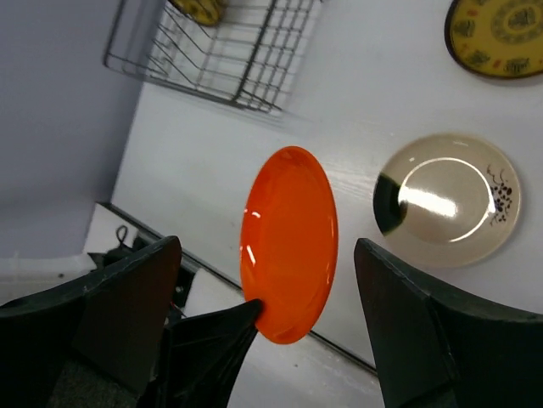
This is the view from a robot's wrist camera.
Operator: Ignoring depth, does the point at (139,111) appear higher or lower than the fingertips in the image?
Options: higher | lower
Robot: higher
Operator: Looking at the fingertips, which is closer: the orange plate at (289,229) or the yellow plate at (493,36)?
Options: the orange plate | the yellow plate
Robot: the orange plate
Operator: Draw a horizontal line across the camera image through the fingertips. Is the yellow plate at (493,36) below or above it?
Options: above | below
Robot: above
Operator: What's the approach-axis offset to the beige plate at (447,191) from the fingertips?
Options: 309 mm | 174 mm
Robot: 174 mm
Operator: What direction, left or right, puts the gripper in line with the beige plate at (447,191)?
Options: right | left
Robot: right
